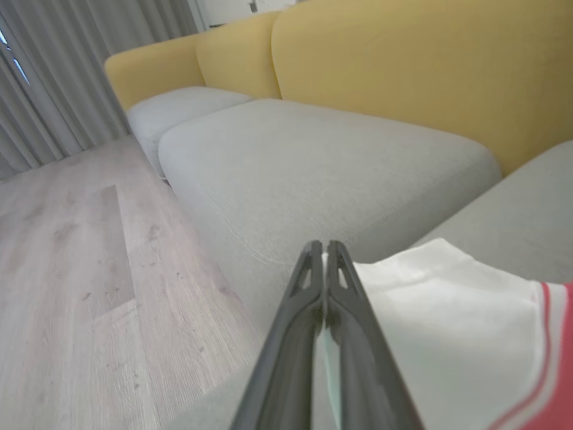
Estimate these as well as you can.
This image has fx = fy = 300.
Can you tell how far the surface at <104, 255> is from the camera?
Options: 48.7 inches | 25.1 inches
48.7 inches
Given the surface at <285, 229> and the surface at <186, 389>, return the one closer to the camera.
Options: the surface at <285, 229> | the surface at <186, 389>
the surface at <285, 229>
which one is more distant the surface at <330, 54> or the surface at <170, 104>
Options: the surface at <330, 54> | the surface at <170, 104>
the surface at <170, 104>
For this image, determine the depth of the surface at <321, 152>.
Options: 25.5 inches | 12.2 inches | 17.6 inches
25.5 inches
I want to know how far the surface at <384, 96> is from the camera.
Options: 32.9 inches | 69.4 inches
32.9 inches
